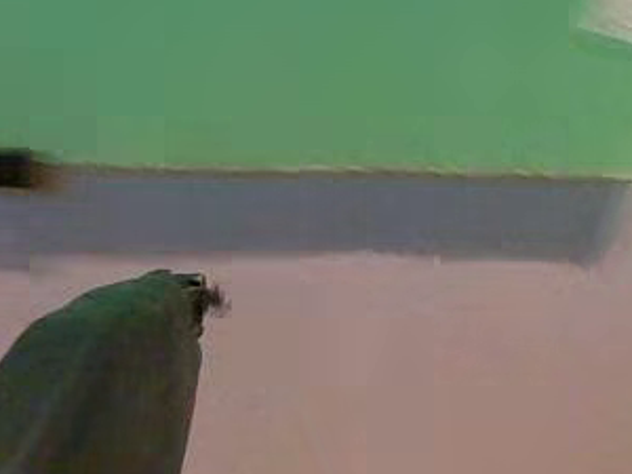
extra depth of point <519, 298> over point <45, 407>: 12in
point <578, 116> z distance from camera: 12in
distance from point <578, 116> to point <519, 298>: 4in
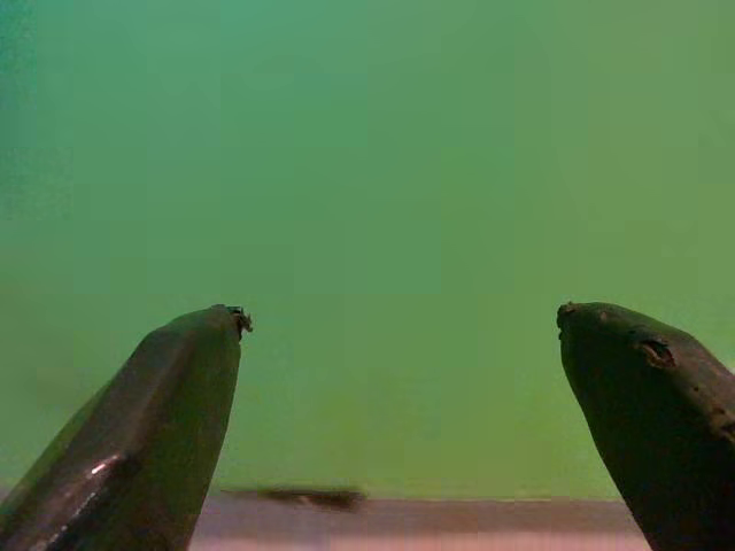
extra depth of point <440, 245> over point <126, 423>: 6in
point <337, 76> z distance from camera: 7in
distance from point <681, 497> to point <126, 423>: 3in
